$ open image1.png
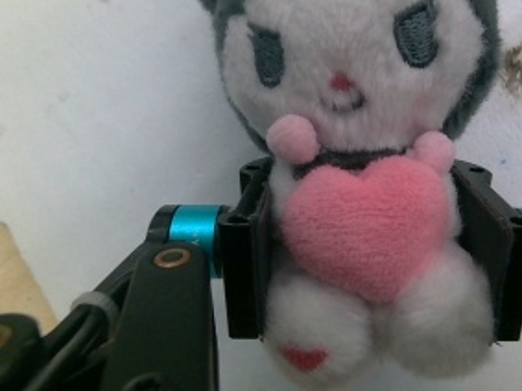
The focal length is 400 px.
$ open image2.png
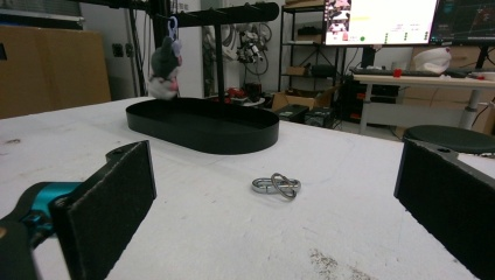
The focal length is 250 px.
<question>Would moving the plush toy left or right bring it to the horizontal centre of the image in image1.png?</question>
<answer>left</answer>
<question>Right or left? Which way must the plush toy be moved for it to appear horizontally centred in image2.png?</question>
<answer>right</answer>
